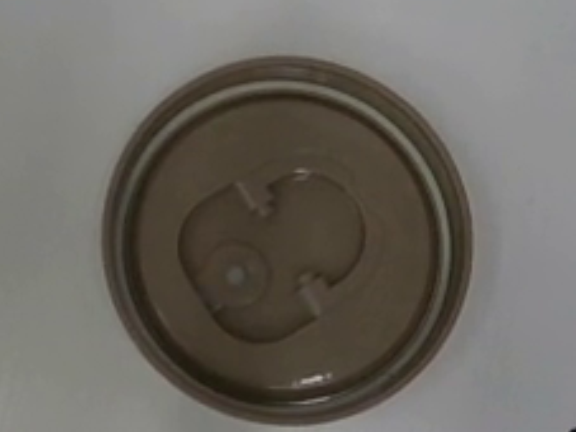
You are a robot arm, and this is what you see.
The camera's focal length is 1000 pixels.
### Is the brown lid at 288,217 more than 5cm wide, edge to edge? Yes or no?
Yes

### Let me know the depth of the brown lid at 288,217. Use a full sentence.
Along the camera's viewing axis, the brown lid at 288,217 is 12.5in out.

